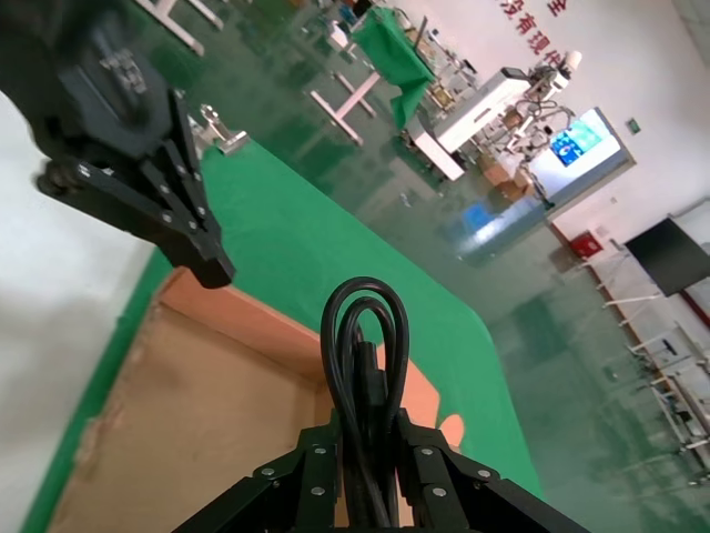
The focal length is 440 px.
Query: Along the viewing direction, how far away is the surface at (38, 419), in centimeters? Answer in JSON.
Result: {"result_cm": 26}
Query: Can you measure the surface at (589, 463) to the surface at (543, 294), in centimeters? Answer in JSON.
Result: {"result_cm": 217}
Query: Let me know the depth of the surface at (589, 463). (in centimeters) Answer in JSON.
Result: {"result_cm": 284}
